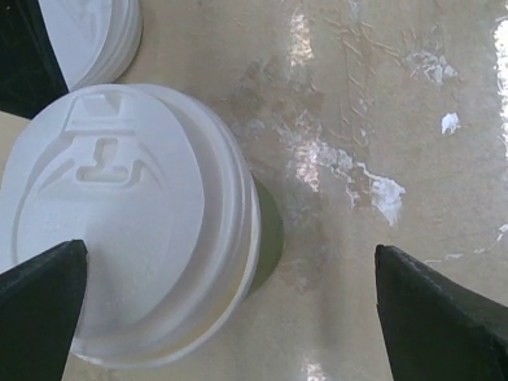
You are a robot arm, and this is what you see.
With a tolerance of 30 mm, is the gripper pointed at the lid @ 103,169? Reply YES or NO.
NO
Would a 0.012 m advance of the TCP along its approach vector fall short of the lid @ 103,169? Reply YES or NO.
YES
